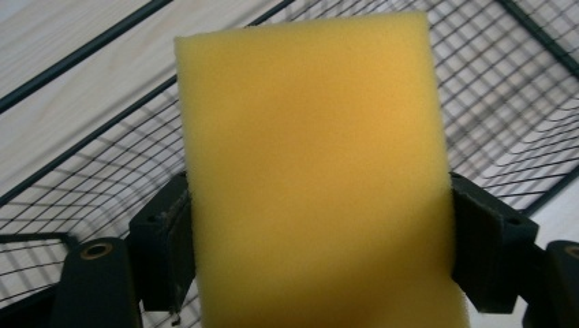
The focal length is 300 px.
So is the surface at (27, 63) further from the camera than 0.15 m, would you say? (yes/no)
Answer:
Yes.
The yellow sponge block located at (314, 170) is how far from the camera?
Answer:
The depth is 0.075 m.
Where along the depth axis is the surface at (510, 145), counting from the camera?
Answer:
It's 0.208 m away.
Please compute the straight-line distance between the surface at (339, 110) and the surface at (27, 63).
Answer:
Around 0.277 m, point to point.
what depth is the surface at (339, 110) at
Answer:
I'd say 0.075 m.
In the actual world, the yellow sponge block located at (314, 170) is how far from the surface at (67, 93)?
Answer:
roughly 0.240 m
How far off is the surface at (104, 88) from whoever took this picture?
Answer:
Close to 0.226 m.
